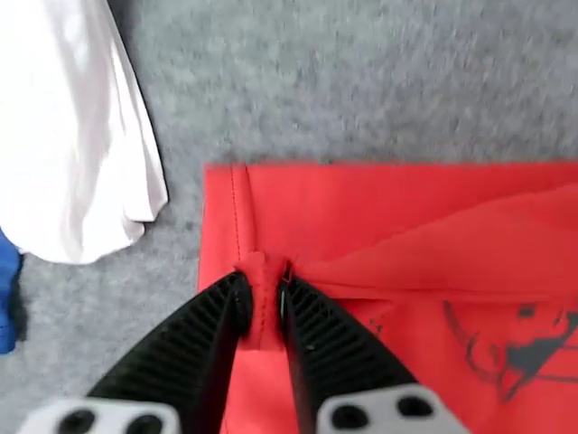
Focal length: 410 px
What distance is the surface at (228, 89) from the camera at, in centimetres? Leave out the unit.
18.1
Tell me the distance from the camera to the white shirt at (72, 136). I need it in centimetres. Leave out the unit.
17.6
distance from camera to the surface at (60, 235), in centimetres? Leave out the unit.
19.4
Work out how far the white shirt at (72, 136) is from the surface at (60, 235). I need it in centimetres. Leave out the unit.
4.9
Compute the depth of the surface at (483, 198) in camera coordinates. I need it in centimetres. Leave out the unit.
18.2
